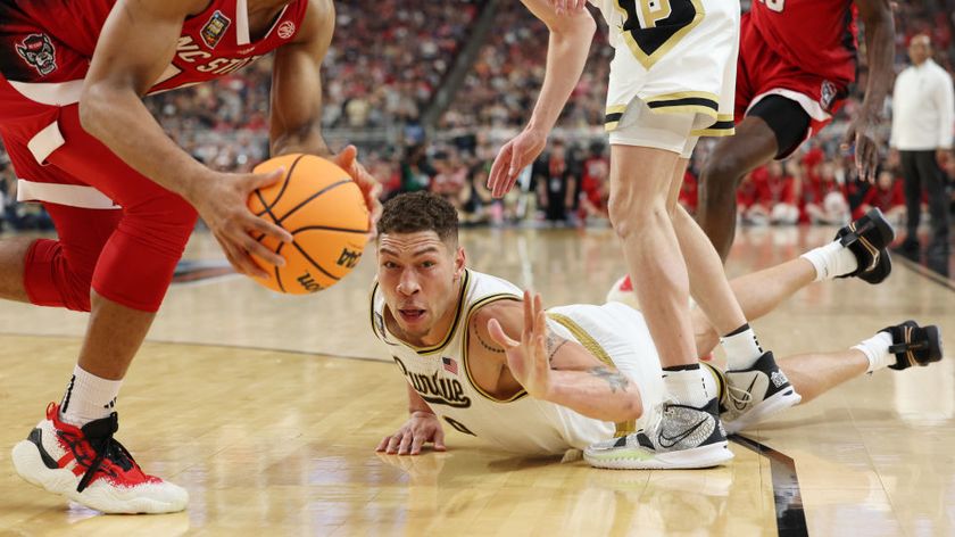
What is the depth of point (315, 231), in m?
2.680
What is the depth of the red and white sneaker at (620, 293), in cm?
630.1
